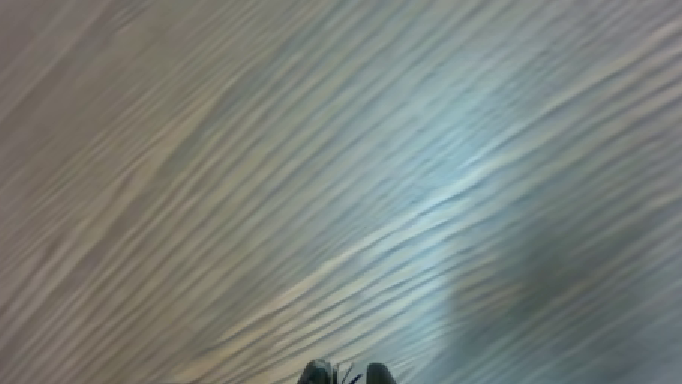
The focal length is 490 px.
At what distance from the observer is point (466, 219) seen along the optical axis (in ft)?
0.82

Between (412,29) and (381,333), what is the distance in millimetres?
165

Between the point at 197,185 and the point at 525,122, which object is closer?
the point at 525,122

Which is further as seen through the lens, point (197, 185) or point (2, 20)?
point (2, 20)

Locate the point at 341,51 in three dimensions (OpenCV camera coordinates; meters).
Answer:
(0.000, -0.078, 0.275)

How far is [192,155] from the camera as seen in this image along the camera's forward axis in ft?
0.99

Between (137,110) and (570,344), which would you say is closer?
(570,344)

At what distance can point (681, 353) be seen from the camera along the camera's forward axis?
0.714 feet

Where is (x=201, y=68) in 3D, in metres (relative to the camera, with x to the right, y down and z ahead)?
(-0.085, -0.075, 0.303)

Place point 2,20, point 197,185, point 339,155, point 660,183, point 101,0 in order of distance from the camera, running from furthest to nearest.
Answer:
point 2,20, point 101,0, point 197,185, point 339,155, point 660,183

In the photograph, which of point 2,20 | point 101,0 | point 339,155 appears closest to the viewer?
point 339,155

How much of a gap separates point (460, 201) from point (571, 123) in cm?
6.6

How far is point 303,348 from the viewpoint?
0.28m

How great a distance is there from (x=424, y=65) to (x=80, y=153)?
0.23m

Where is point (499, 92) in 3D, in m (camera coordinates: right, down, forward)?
(0.082, -0.051, 0.248)

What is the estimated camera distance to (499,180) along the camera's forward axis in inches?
9.68

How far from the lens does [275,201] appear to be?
284mm

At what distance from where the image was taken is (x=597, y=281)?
0.754 feet

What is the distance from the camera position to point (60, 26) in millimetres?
338

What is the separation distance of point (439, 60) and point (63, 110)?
25.1 centimetres

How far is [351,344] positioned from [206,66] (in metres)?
0.19

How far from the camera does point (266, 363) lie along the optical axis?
0.28m

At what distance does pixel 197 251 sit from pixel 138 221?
1.83 inches
